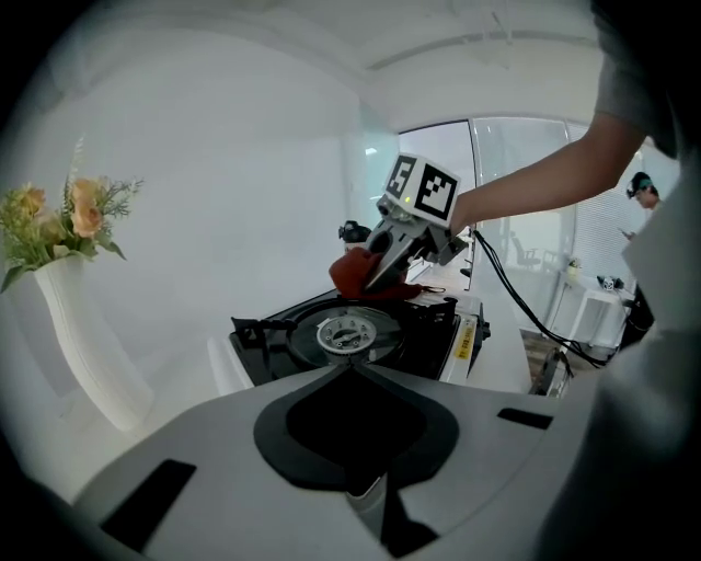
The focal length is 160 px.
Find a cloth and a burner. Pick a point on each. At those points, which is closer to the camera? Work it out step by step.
Cloth: at (353, 273), depth ~ 22.6 cm
Burner: at (345, 331), depth ~ 19.9 cm
Compare the depths: 19.9 < 22.6
Closer: burner
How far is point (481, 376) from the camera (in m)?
0.168
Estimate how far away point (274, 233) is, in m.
0.897
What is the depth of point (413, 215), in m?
0.187
